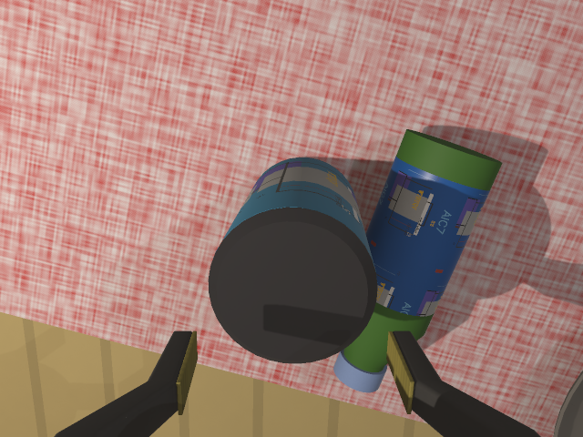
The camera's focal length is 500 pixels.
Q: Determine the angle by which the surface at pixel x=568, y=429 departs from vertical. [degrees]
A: 56 degrees
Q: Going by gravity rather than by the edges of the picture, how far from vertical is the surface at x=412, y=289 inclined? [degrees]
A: 86 degrees
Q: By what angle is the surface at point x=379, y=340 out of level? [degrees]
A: 25 degrees
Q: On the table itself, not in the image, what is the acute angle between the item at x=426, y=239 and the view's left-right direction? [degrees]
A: 72 degrees
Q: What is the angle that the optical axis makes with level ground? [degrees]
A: 73 degrees
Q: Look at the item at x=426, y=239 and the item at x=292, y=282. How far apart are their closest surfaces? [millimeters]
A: 4 mm
